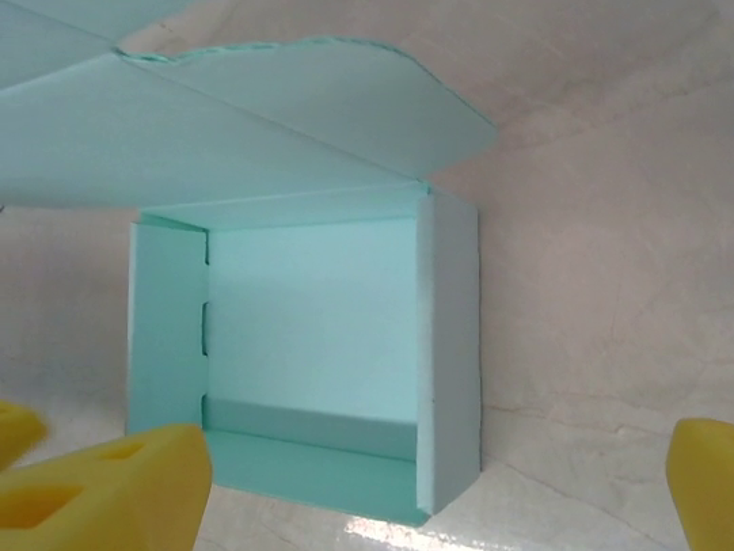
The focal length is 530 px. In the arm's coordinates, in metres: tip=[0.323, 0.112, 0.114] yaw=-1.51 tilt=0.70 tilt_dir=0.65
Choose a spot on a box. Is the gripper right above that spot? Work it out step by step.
Box: pixel (312, 354)
Where the gripper would land: (564, 375)
Gap right in the image ≈ -0.110 m
Gap up in the image ≈ 0.004 m
Image right, in the arm's axes = (cos(yaw), sin(yaw)) = (cos(-1.51), sin(-1.51)) = (0.061, -0.998)
Image up, in the arm's axes = (-sin(yaw), cos(yaw)) = (0.998, 0.061)
Move = gap right × image right + gap up × image up = -0.110 × (0.061, -0.998) + 0.004 × (0.998, 0.061) = (-0.003, 0.110) m
Goal = tip + move = (0.323, 0.112) + (-0.003, 0.110) = (0.320, 0.222) m
Length of the move = √((-0.003)² + 0.110²) = 0.110 m
Lined up (within 0.02 m)? 0.110 ≥ 0.02, so no
